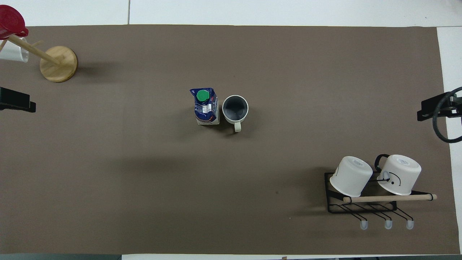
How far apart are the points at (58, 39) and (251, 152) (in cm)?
80.1
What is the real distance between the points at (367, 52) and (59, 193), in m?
1.177
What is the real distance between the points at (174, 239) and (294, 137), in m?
0.529
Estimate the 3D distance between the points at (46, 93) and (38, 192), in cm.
34.5
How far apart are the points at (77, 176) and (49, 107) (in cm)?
26.7
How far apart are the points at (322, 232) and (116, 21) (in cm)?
103.6
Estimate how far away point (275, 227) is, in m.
0.817
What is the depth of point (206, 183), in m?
0.839
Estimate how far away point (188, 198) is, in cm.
83.4
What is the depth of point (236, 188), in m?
0.837
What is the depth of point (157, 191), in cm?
83.9
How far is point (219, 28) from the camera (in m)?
0.893
